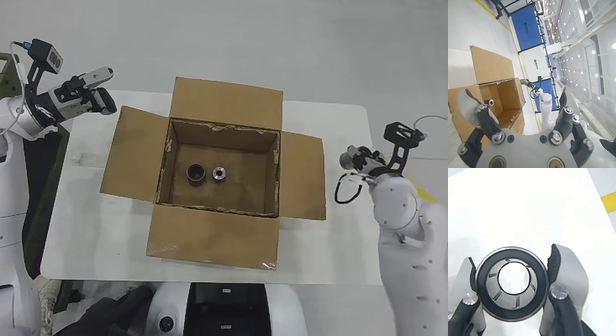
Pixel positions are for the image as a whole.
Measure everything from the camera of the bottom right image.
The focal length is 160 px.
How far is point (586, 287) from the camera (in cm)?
8.7
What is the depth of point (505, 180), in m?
0.313
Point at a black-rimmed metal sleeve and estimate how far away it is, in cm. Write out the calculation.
Pixel: (540, 288)
Edge pixels: (512, 247), (512, 321)
Apparent size = 321 - 247 = 74 px
Actual size: about 4.9 cm
Depth = focal length * actual size / apparent size = 160 * 4.9 / 74 = 10.6 cm
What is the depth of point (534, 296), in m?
0.101
